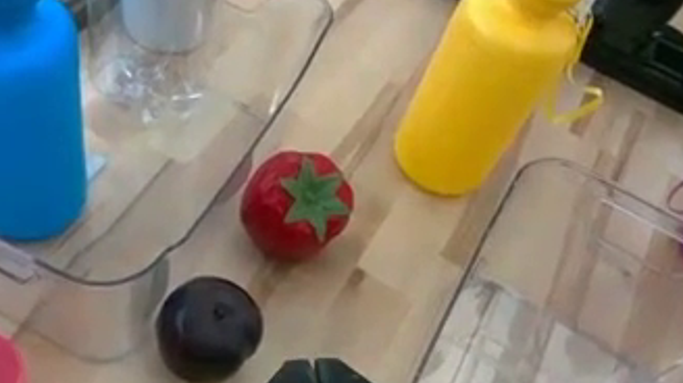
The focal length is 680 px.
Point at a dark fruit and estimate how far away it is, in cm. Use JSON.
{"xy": [209, 321], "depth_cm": 34.8}
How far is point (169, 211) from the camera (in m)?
0.44
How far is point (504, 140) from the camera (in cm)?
44.2
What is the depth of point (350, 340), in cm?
41.3
